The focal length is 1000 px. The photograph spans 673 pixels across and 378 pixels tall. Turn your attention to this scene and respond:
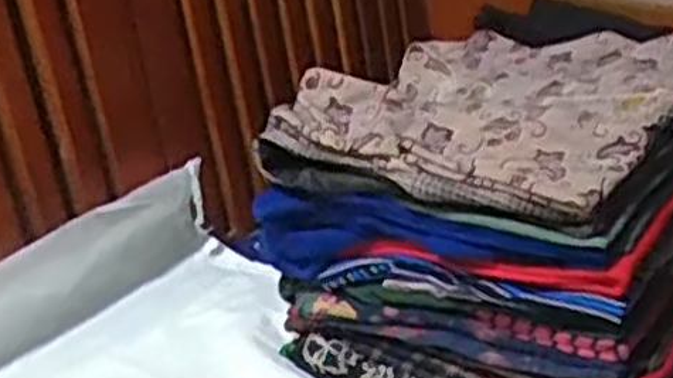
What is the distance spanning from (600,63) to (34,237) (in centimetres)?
49.1

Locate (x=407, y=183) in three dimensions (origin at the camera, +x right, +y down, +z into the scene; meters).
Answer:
(0.050, -0.004, 0.702)

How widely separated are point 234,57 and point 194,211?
6.90 inches

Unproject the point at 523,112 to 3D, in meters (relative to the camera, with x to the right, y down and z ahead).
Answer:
(0.143, -0.059, 0.759)

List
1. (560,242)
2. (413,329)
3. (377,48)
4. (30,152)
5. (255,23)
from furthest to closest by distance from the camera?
(377,48), (255,23), (30,152), (413,329), (560,242)

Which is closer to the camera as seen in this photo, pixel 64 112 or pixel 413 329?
pixel 413 329

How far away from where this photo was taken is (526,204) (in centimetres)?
65.8

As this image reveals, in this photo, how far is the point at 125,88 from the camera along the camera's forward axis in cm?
90.5

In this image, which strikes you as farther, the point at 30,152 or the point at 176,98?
the point at 176,98

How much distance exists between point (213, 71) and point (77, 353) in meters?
0.30

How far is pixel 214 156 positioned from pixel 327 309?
0.906ft

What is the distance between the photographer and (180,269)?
959 mm

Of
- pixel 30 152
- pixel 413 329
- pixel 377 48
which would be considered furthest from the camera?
pixel 377 48

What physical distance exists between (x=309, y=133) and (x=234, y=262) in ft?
0.75

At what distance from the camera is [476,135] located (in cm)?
73.7

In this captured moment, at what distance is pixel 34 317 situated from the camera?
0.85 meters

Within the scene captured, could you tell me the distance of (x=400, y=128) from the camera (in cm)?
75.0

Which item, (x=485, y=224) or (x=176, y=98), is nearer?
(x=485, y=224)

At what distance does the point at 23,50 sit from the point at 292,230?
10.12 inches

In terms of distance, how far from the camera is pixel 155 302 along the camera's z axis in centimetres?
92.5

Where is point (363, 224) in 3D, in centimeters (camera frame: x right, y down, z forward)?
(2.0, 2.6, 74.2)

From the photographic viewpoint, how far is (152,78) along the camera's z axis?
92.8 centimetres

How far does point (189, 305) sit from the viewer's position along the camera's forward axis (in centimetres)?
90.8
